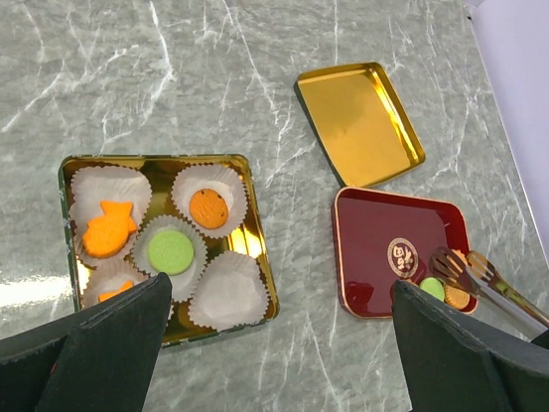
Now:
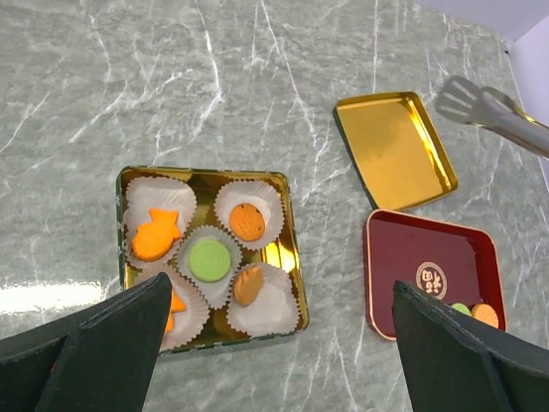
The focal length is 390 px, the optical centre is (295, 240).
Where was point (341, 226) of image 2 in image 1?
[308, 207]
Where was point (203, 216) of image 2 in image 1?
[160, 206]
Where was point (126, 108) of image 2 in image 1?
[66, 91]
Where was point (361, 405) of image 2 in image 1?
[338, 387]
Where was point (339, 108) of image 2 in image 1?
[300, 82]
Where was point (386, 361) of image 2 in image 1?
[361, 341]
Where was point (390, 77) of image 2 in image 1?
[352, 48]
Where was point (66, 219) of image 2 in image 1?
[5, 218]
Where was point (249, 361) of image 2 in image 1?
[220, 354]
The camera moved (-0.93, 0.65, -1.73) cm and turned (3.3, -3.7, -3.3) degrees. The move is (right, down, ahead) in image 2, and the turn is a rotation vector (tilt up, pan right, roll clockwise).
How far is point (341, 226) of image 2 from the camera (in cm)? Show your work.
In image 1: (308, 207)
Lens distortion: small
Corrected for the turn = (308, 207) rotated by (-3.3, 3.7, 3.3) degrees = (334, 231)
Shift in x = 334 - 341 = -7 px, too small to triangulate
Depth by eye ~ 50.0 cm
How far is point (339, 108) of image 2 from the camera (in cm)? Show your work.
In image 1: (300, 82)
Lens distortion: small
Corrected for the turn = (300, 82) rotated by (-3.3, 3.7, 3.3) degrees = (333, 108)
Shift in x = 333 - 339 = -6 px, too small to triangulate
Depth by eye ~ 54.6 cm
